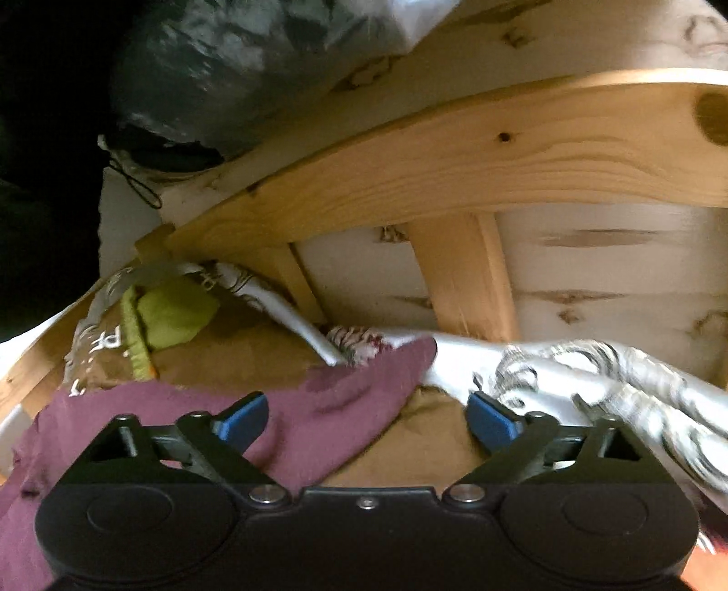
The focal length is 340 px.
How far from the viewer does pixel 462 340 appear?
202 mm

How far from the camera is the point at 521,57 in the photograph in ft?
0.369

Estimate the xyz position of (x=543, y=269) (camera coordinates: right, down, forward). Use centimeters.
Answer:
(10.5, -2.8, 18.6)

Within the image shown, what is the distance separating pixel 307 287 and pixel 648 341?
0.284 m

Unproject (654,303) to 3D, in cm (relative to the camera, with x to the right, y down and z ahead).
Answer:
(16.9, -0.7, 14.9)

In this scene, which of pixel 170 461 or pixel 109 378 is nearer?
pixel 170 461

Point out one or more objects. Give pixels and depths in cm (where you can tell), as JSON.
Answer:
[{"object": "maroon sleeve", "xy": [336, 409]}, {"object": "green cloth", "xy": [172, 314], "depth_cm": 28.8}, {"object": "dark bag", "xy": [218, 77]}, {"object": "white patterned sheet", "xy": [592, 368]}]

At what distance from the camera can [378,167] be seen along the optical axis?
0.578 ft

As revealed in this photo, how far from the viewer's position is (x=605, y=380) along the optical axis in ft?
0.395

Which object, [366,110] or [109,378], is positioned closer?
[366,110]

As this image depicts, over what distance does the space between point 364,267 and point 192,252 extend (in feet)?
0.787

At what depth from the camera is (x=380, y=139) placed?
0.162m

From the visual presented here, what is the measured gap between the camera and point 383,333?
0.777 ft

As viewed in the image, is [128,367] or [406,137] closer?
[406,137]

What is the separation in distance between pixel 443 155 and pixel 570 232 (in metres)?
0.084

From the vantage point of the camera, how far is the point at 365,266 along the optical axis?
0.866ft

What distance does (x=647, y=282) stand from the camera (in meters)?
0.147

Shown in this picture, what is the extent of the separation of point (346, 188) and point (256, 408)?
142 mm
